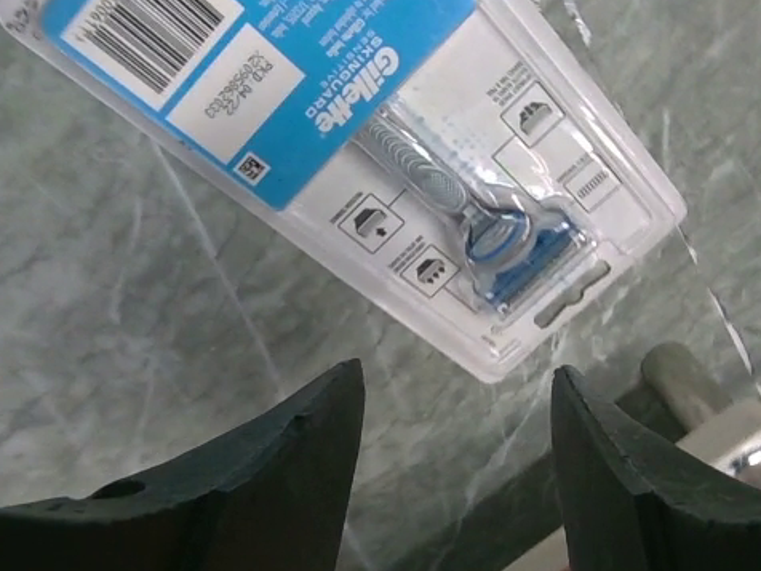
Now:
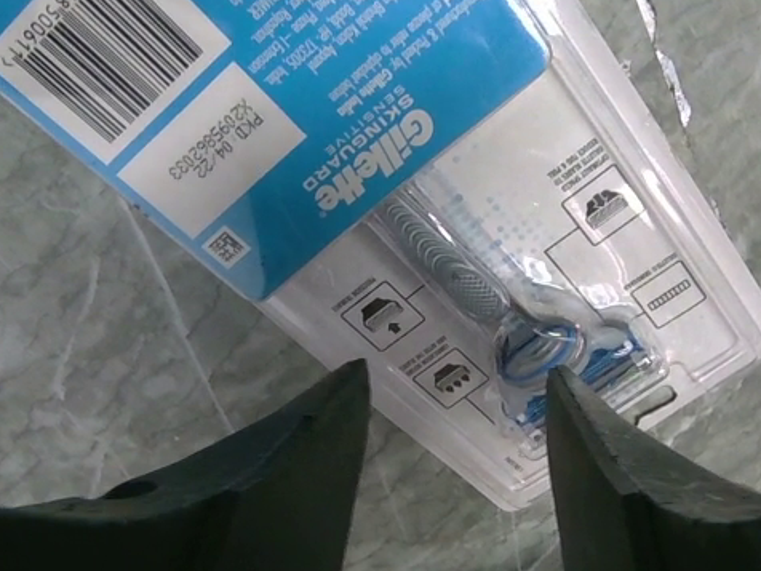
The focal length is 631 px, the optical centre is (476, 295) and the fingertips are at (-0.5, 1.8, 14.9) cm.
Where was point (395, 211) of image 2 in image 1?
[376, 129]
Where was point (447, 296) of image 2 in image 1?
[422, 194]
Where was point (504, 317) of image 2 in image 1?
[467, 209]
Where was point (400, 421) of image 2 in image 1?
[393, 311]
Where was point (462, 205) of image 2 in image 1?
[424, 124]
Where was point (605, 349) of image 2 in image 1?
[548, 229]
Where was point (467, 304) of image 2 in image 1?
[438, 198]
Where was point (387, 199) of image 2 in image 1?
[369, 119]
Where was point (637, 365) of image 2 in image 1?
[574, 240]
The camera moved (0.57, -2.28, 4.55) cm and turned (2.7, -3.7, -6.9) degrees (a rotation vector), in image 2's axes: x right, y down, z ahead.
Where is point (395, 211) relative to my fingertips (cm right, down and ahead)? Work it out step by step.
Match in image 1: (376, 129)
Lens distortion: small
With the camera's turn undone = (376, 129) rotated by (-2.7, 3.7, 6.9) degrees = (437, 153)
Parallax in y = 153 - 211 = -58 px
Pixels from centre = 153 - 295 = -142 px
Depth = (focal length · move down - pixels from centre · move ahead) / parallax = (631 · (-2.28) - (-142) · 4.55) / (-58) = (-1438.68 - (-646.1)) / (-58) = -792.58 / (-58) = 13.7 cm
Right of the camera = (x - centre x) · depth / focal length = (395 - 476) · 13.7 / 631 = -1.8 cm
Down from the camera = (y - centre y) · depth / focal length = (211 - 295) · 13.7 / 631 = -1.8 cm
Offset = (right, down, depth) - fingertips = (-1.8, -1.8, 13.7) - (-0.5, 1.8, 14.9) = (-1.3, -3.6, -1.2) cm
Between the fingers? no
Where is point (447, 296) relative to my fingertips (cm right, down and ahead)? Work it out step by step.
Match in image 1: (422, 194)
Lens distortion: small
With the camera's turn undone = (422, 194) rotated by (-2.7, 3.7, 6.9) degrees = (474, 221)
Parallax in y = 221 - 296 = -75 px
Pixels from centre = 221 - 295 = -74 px
Depth = (focal length · move down - pixels from centre · move ahead) / parallax = (631 · (-2.28) - (-74) · 4.55) / (-75) = (-1438.68 - (-336.7)) / (-75) = -1101.98 / (-75) = 14.7 cm
Right of the camera = (x - centre x) · depth / focal length = (447 - 476) · 14.7 / 631 = -0.7 cm
Down from the camera = (y - centre y) · depth / focal length = (296 - 295) · 14.7 / 631 = 0.0 cm
Offset = (right, down, depth) - fingertips = (-0.7, 0.0, 14.7) - (-0.5, 1.8, 14.9) = (-0.2, -1.8, -0.2) cm
Between the fingers? maybe
